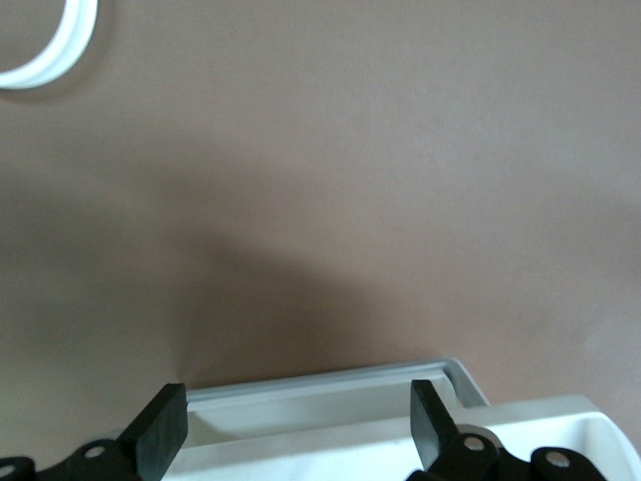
Q: What's the distance from my viewpoint to point <441, 349>?
(A) 74.6 centimeters (B) 38.2 centimeters
A: B
Q: Let me know the depth of point <44, 400>.
(A) 23.7 centimeters (B) 8.9 centimeters (C) 38.8 centimeters (D) 14.5 centimeters
A: C
Q: If I drew a straight line from point <44, 400> to point <568, 360>, how long would it be?
(A) 25.3 centimeters (B) 53.1 centimeters (C) 111.3 centimeters (D) 233.5 centimeters
A: B
Q: Is it the case that point <280, 40> is closer to the camera than point <597, 374>?
(A) No (B) Yes
A: B
Q: If you measured from the camera, would point <48, 117> or point <568, 360> be closer?
(A) point <48, 117> (B) point <568, 360>
A: A
Q: How far does point <48, 117> sit from point <280, 40>?
(A) 19.7 centimeters (B) 5.7 centimeters (C) 10.6 centimeters (D) 36.6 centimeters
A: A
Q: I'd like to know the distance between point <597, 374> and point <441, 349>.
(A) 92.5 centimeters (B) 16.8 centimeters (C) 52.4 centimeters (D) 29.7 centimeters
A: B
Q: How far does point <562, 247> lie from the point of view of this shot?
(A) 23.1 centimeters (B) 35.4 centimeters (C) 15.1 centimeters (D) 54.3 centimeters
A: B
